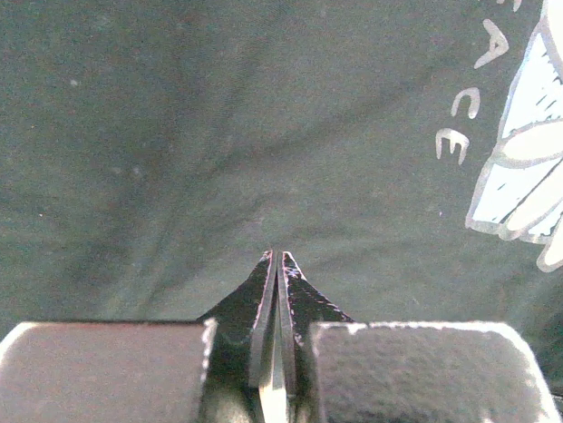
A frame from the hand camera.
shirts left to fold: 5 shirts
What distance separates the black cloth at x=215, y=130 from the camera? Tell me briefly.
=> The scene depth at the black cloth at x=215, y=130 is 18.8cm.
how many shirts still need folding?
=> there are 5 shirts left to fold.
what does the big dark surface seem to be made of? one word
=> fabric
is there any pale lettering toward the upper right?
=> yes, there is
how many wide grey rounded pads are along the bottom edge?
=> two
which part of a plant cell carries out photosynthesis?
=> the chloroplast
